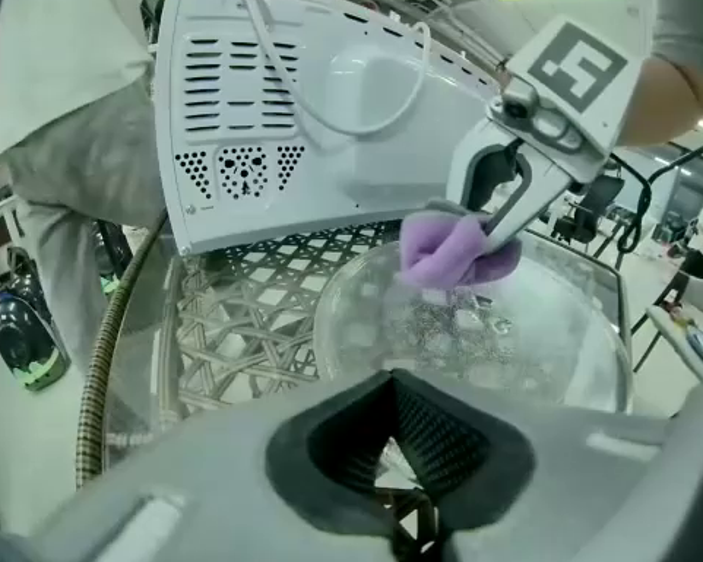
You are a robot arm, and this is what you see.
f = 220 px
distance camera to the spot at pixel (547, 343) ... 14.1 centimetres
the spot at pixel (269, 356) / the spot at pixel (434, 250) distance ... 14.0 centimetres
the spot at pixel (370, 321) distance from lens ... 17.3 centimetres
